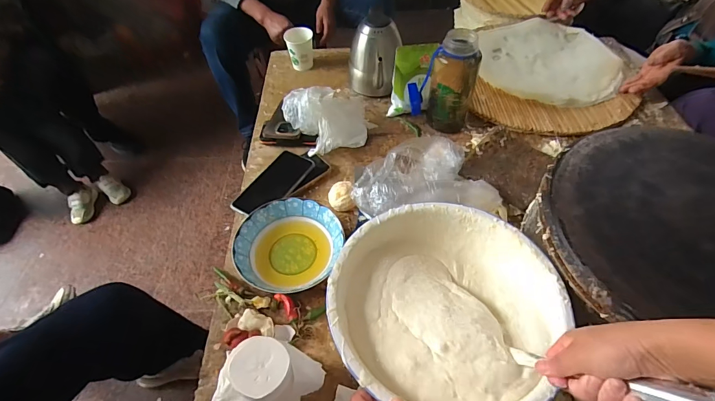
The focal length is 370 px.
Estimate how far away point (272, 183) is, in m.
0.691
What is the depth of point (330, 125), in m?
0.718
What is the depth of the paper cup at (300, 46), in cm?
94.8
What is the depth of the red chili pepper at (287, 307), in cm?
55.5
